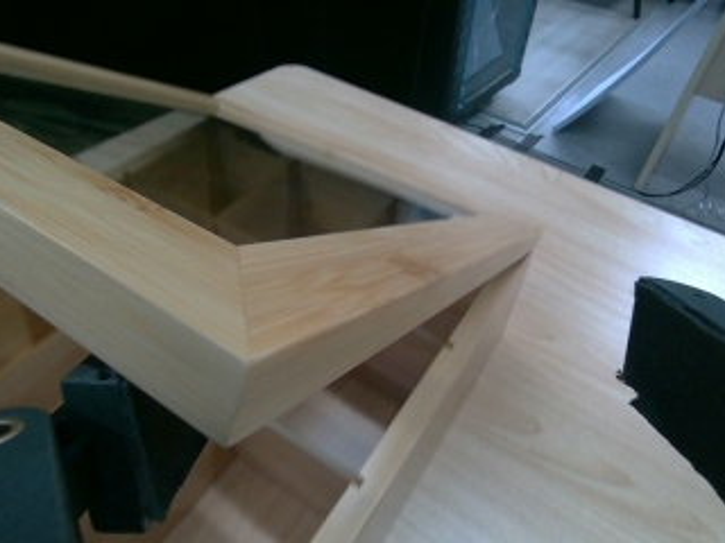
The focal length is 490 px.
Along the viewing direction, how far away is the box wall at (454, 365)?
Around 19.8 centimetres.
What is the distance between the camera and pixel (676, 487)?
Around 24.0 centimetres.
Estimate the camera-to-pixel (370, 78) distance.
About 140.3 centimetres.
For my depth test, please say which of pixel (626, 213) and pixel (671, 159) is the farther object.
Pixel (671, 159) is the more distant one.
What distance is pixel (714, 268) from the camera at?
Depth: 35.0 centimetres.
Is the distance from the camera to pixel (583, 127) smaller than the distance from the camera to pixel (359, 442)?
nope
